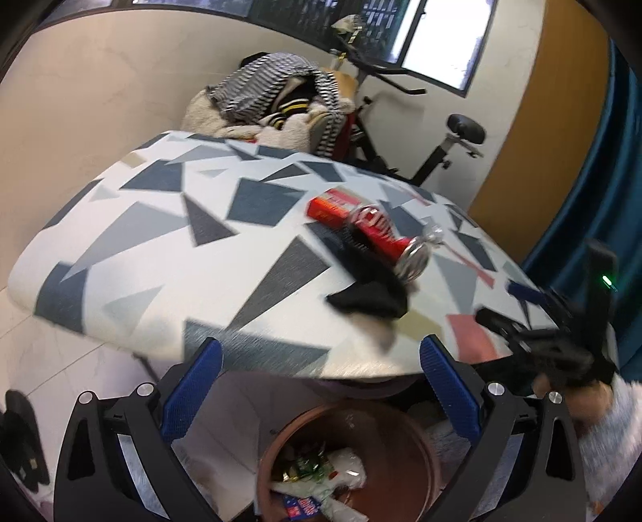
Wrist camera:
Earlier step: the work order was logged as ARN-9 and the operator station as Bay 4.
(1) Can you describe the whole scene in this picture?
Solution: A table with a grey, white and pink geometric pattern fills the middle of the view, with a red can, a small red box and a black piece of fabric on it. Below it is a brown bin holding some rubbish, and behind it are an exercise bike and a pile of fabrics under a window. Two gripper jaws with blue pads reach in from the bottom, and another gripper is visible on the right.
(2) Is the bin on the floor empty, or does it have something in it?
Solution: The bin has some wrappers and other rubbish in it.
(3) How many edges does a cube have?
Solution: A cube has twelve edges.
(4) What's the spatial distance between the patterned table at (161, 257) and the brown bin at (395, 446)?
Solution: The distance is about 44.2 cm.
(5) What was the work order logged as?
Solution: The work order was logged as ARN-9.
